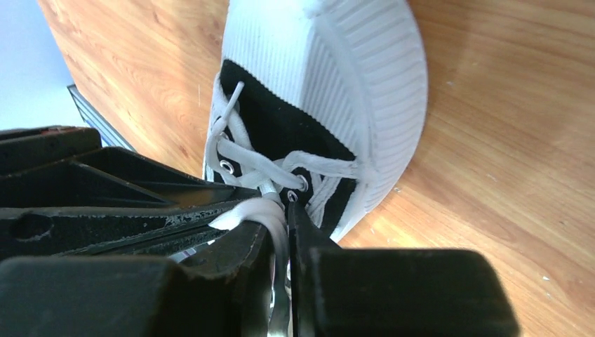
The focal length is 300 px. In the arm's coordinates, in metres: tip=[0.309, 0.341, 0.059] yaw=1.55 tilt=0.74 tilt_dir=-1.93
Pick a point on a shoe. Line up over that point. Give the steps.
Shoe: pixel (321, 88)
Going straight down, the gripper lands at: (335, 161)
Gap right in the image ~ 0.018 m (as if seen from straight overhead; perspective puts the point's pixel left of the landing spot)
Gap up in the image ~ 0.063 m
Image right, in the arm's axes = (cos(yaw), sin(yaw)) = (cos(1.55), sin(1.55)) = (0.021, 1.000)
Image up, in the arm's axes = (-sin(yaw), cos(yaw)) = (-1.000, 0.021)
Move = gap right * image right + gap up * image up = 0.018 * (0.021, 1.000) + 0.063 * (-1.000, 0.021) = (-0.063, 0.019) m
Target = tip + move = (0.309, 0.341) + (-0.063, 0.019) = (0.246, 0.360) m
Length of the move = sqrt((-0.063)**2 + 0.019**2) = 0.066 m
Already lined up (within 0.02 m)? 0.066 >= 0.02, so no
